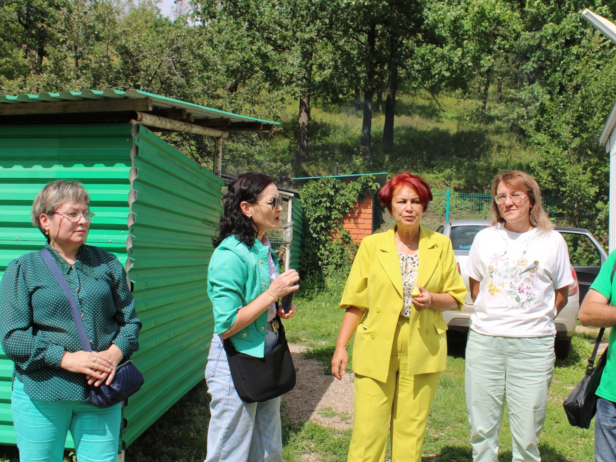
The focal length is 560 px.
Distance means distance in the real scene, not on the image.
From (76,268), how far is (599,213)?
1709 centimetres

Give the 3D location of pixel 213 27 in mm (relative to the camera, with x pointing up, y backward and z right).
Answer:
(7544, -21262, -3467)

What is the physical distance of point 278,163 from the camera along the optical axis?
23.1 meters

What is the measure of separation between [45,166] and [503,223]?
2.86m

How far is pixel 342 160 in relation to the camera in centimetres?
2781

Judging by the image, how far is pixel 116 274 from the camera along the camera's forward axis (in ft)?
9.07

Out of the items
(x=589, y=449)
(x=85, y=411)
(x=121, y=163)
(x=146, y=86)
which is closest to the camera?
(x=85, y=411)

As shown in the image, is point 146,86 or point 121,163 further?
point 146,86

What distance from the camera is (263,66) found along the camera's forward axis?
938 inches

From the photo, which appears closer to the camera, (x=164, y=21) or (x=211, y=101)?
(x=211, y=101)

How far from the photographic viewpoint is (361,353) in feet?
9.96

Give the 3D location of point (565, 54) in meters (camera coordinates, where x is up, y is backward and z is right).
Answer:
(7.46, -23.18, 10.88)

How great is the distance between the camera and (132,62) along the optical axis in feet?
51.7

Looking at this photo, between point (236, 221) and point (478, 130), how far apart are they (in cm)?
3165

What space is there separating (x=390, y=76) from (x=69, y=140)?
1030 inches

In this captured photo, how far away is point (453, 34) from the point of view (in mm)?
24380

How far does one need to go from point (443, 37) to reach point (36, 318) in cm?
2552

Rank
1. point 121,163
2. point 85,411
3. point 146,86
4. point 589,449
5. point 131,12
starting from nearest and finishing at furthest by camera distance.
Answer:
point 85,411
point 121,163
point 589,449
point 146,86
point 131,12

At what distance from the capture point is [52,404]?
251 centimetres

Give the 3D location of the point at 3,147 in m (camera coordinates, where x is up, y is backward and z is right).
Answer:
(0.53, -3.69, -1.92)

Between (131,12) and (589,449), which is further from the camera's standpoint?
(131,12)

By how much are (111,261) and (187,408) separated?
269 cm

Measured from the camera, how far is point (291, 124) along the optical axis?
109ft
